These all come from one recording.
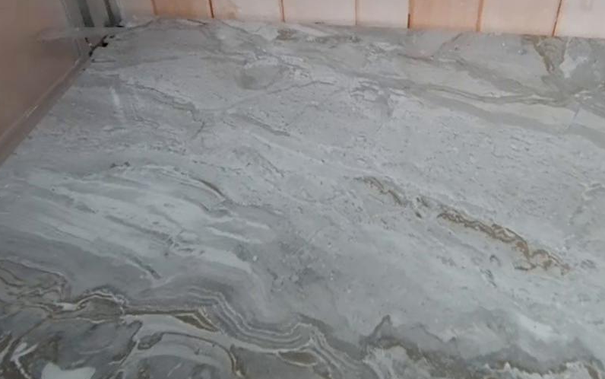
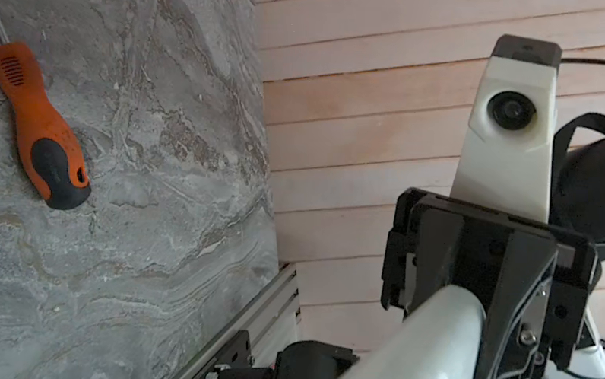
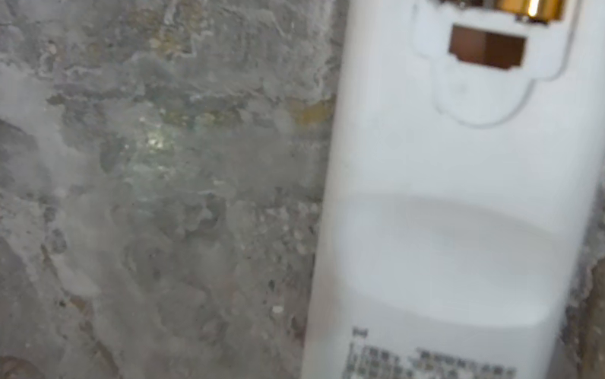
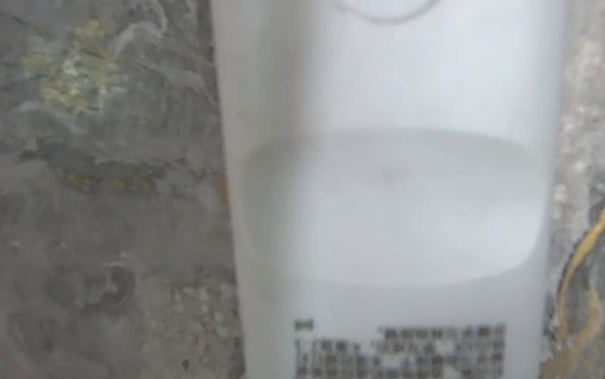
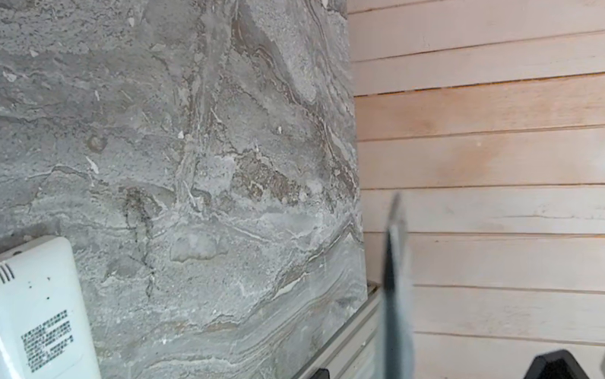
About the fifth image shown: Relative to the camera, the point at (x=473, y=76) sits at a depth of 0.690 m.
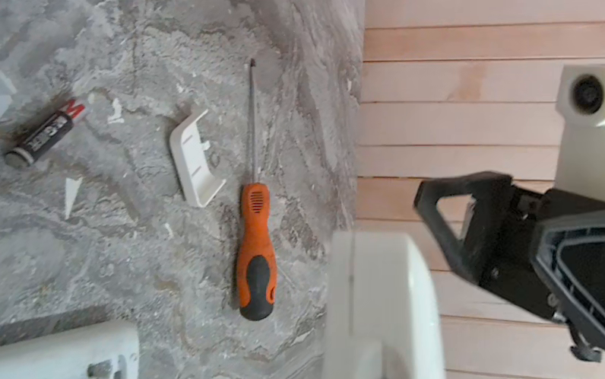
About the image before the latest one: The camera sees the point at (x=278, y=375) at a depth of 0.540 m.
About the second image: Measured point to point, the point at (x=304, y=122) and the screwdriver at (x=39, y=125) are 0.521 m apart.
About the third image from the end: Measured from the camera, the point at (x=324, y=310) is 0.070 m away.
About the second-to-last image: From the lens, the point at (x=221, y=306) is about 0.464 m away.
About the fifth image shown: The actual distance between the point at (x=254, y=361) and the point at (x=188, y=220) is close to 0.154 m.
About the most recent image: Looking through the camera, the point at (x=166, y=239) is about 0.351 m away.
